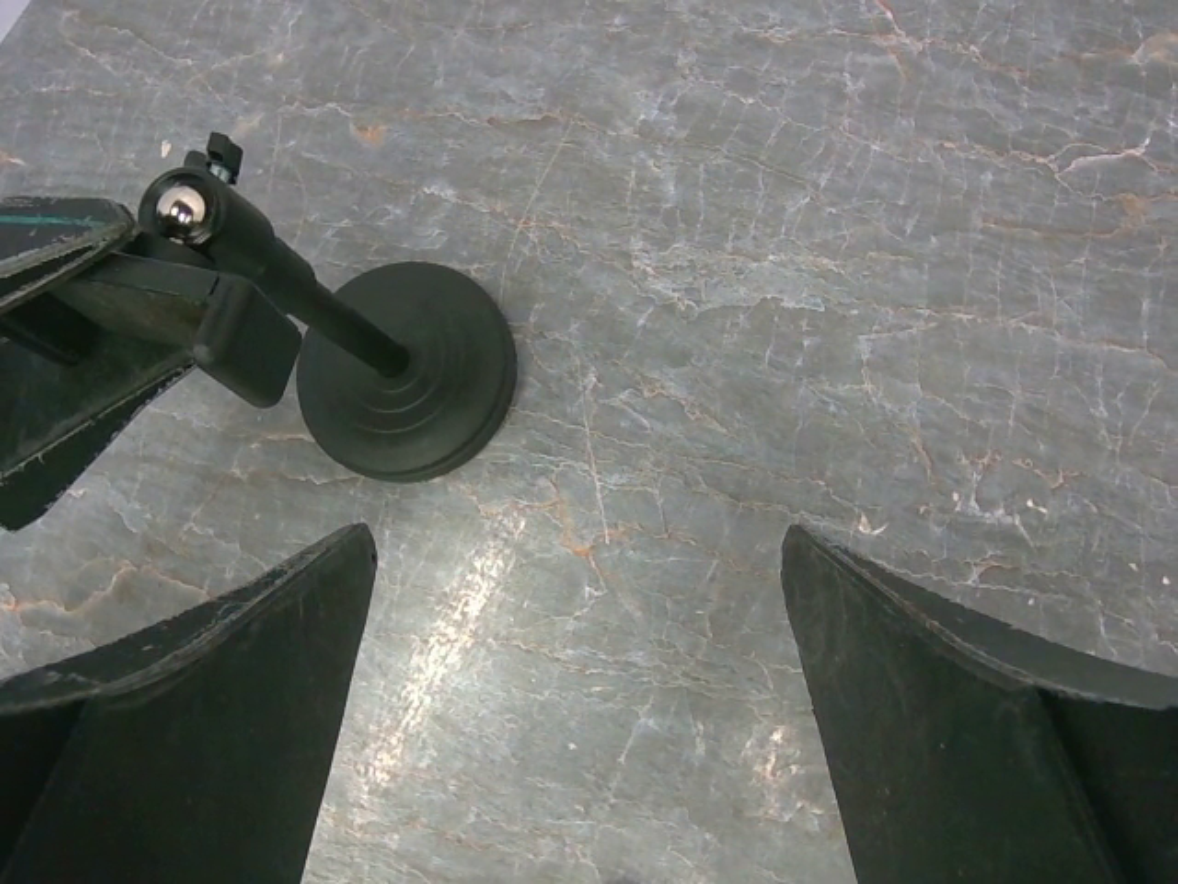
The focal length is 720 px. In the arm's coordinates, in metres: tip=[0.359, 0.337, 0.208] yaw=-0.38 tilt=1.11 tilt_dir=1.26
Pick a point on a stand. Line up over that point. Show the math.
Stand: at (409, 369)
Going straight down, the gripper lands at: (634, 585)
Gap right in the image ≈ -0.104 m
Gap up in the image ≈ 0.102 m
Image right, in the arm's axes = (cos(yaw), sin(yaw)) = (cos(-0.38), sin(-0.38)) = (0.929, -0.371)
Image up, in the arm's axes = (-sin(yaw), cos(yaw)) = (0.371, 0.929)
Move = gap right × image right + gap up × image up = -0.104 × (0.929, -0.371) + 0.102 × (0.371, 0.929) = (-0.059, 0.133) m
New position = tip + move = (0.359, 0.337) + (-0.059, 0.133) = (0.300, 0.470) m
Length of the move = √((-0.059)² + 0.133²) = 0.145 m
Already lined up (within 0.02 m)? 0.145 ≥ 0.02, so no
